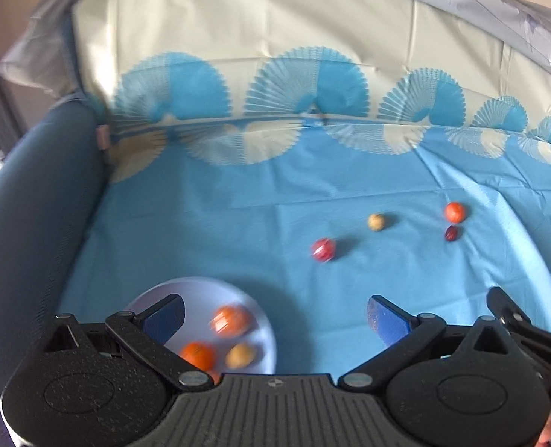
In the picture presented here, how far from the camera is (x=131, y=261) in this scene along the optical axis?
0.382 metres

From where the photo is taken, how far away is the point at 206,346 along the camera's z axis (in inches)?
11.02

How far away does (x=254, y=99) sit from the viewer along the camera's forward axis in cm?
53.5

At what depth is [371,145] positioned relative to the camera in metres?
0.545

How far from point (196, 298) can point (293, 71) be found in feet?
1.508

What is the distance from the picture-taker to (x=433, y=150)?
1.760 ft

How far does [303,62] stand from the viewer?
49.7 cm

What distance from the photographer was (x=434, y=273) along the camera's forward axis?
357mm

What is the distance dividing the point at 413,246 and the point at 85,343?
420mm

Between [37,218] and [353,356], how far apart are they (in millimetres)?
483

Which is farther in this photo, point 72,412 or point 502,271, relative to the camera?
point 502,271

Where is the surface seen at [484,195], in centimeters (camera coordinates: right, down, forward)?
(41.5, -5.9, 44.1)

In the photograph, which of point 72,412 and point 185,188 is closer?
point 72,412

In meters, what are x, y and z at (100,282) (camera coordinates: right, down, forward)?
(-0.264, 0.087, 0.356)

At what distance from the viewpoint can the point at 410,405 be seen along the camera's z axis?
0.046 m

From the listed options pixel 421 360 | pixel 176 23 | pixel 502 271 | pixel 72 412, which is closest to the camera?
pixel 72 412

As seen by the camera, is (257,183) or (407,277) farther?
(257,183)

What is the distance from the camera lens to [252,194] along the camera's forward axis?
46.7 centimetres

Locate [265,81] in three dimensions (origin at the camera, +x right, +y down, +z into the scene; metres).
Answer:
(-0.021, -0.287, 0.516)

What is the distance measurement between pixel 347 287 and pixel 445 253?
0.175 meters

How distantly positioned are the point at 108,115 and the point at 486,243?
783mm

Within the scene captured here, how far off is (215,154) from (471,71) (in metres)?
0.665

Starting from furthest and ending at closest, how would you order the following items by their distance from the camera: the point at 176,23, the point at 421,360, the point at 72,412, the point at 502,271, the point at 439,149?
the point at 439,149 > the point at 176,23 > the point at 502,271 > the point at 421,360 > the point at 72,412
